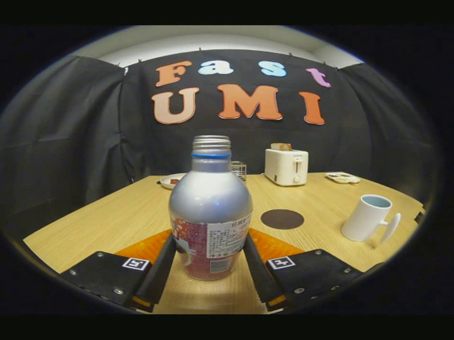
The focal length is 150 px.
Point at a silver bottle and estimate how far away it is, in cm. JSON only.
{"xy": [210, 208], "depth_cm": 9.7}
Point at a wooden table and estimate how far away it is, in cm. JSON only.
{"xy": [120, 222], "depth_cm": 31.4}
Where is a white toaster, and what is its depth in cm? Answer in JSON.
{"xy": [286, 166], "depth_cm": 52.4}
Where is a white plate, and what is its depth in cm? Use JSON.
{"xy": [171, 180], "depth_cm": 65.4}
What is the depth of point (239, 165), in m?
0.649
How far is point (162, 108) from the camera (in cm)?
88.6
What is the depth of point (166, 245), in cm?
11.1
